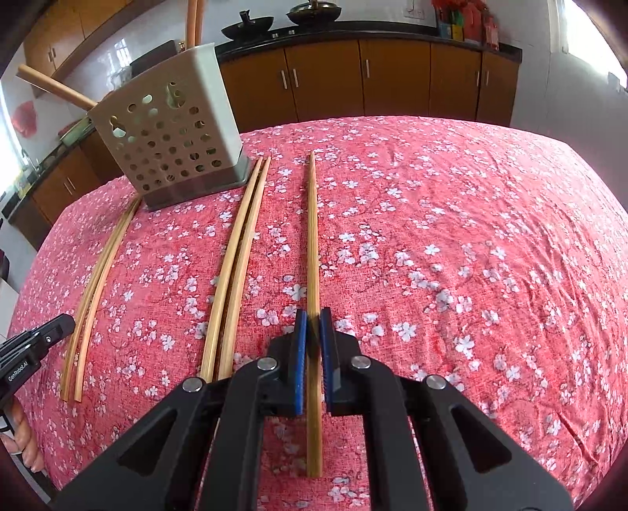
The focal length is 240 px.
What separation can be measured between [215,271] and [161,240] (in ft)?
0.277

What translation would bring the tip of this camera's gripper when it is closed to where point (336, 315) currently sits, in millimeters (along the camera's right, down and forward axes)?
(12, -3, 3)

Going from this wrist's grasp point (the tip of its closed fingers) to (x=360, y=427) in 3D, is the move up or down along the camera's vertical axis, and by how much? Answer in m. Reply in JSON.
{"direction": "down", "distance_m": 0.046}

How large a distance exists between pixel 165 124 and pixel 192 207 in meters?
0.090

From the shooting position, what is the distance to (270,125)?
1.227 meters

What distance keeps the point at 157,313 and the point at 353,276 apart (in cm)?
14.1

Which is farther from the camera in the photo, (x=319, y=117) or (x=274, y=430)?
(x=319, y=117)

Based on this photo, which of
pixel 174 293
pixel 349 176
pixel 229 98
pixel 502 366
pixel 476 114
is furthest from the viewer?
pixel 476 114

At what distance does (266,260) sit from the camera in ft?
0.537

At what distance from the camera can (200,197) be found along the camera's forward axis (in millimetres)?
230

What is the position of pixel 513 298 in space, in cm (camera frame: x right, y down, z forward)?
(13.1, 2.8, 11.6)

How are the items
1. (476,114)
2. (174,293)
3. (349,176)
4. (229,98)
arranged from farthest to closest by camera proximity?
(476,114), (229,98), (349,176), (174,293)

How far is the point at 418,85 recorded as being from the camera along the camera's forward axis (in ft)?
3.397

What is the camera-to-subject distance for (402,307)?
0.425 ft

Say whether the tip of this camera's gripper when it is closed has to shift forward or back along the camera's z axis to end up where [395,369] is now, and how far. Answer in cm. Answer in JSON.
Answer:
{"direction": "back", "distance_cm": 2.1}

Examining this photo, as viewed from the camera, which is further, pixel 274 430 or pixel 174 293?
pixel 174 293

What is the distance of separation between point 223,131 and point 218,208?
0.072 metres

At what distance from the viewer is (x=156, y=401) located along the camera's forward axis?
0.351 ft

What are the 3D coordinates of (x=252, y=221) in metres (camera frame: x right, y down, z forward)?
(-0.047, -0.026, 0.183)

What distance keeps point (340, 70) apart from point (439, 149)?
44.52 inches

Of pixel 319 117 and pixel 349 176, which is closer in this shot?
pixel 349 176

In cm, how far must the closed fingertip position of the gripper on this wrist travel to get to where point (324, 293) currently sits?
2.0

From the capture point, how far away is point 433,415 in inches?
1.96

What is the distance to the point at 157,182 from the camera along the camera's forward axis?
8.25 inches

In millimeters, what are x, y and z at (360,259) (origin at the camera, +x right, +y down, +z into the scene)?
(30, 2, 154)

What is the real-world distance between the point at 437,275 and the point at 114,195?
45.7cm

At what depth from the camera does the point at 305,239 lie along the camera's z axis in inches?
6.75
